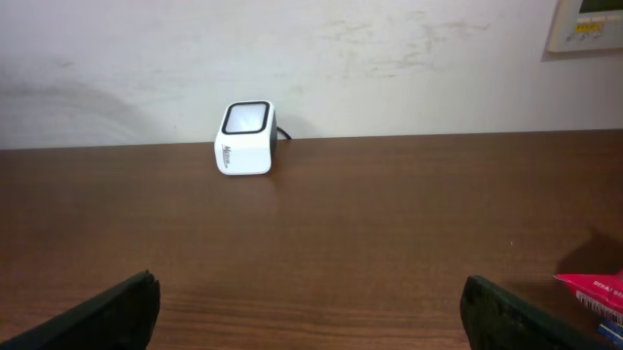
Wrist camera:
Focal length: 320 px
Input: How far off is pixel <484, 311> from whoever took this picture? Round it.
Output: Its depth is about 8 centimetres.
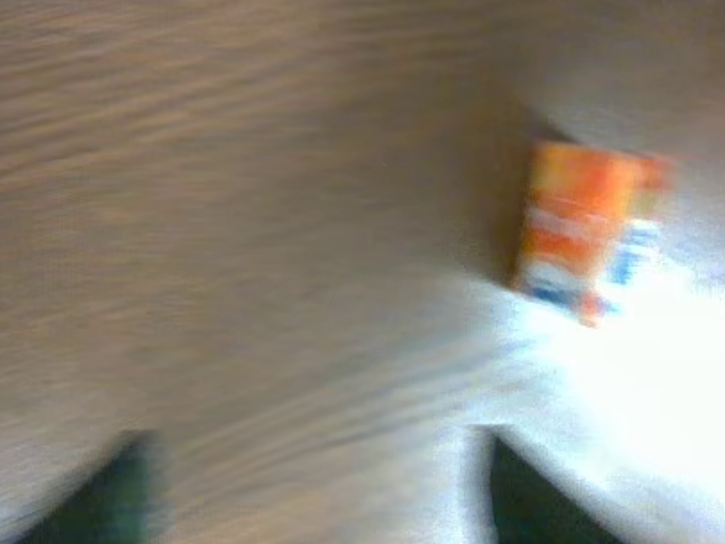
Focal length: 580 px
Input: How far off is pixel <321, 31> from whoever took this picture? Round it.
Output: Its depth is about 23 centimetres.
